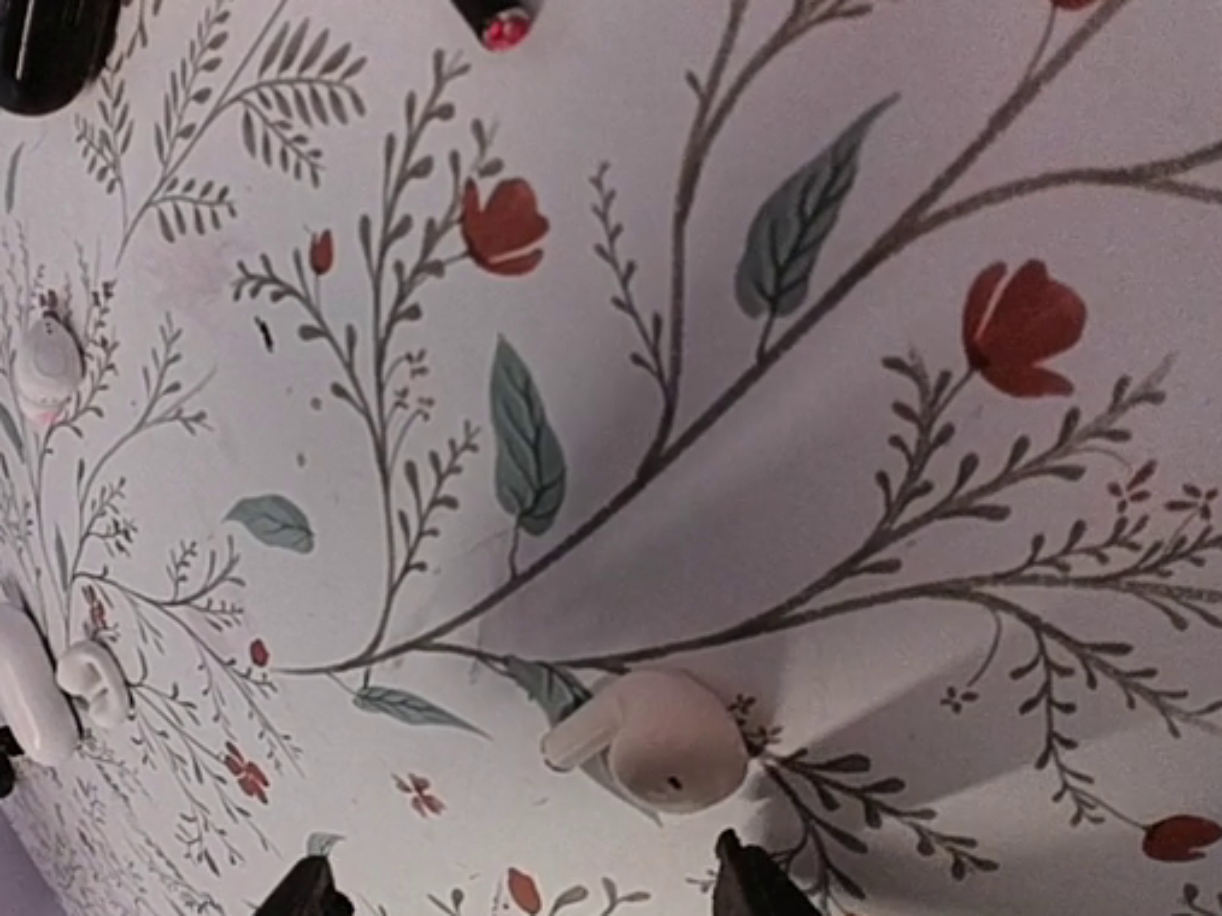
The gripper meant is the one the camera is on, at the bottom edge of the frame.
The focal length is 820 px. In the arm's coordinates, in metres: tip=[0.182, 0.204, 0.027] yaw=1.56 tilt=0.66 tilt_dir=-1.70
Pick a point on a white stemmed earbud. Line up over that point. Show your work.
White stemmed earbud: at (668, 734)
Spot straight below the gripper: (618, 801)
Offset right in the picture ≈ 0.010 m
Offset up in the picture ≈ 0.021 m
Picture right, in the arm's axes = (cos(yaw), sin(yaw)) = (cos(1.56), sin(1.56)) = (0.011, 1.000)
Picture up, in the arm's axes = (-sin(yaw), cos(yaw)) = (-1.000, 0.011)
Move = offset right × picture right + offset up × picture up = 0.010 × (0.011, 1.000) + 0.021 × (-1.000, 0.011) = (-0.021, 0.010) m
Target = tip + move = (0.182, 0.204) + (-0.021, 0.010) = (0.161, 0.214) m
Length of the move = √((-0.021)² + 0.010²) = 0.023 m
Already lined up (within 0.02 m)? 0.023 ≥ 0.02, so no
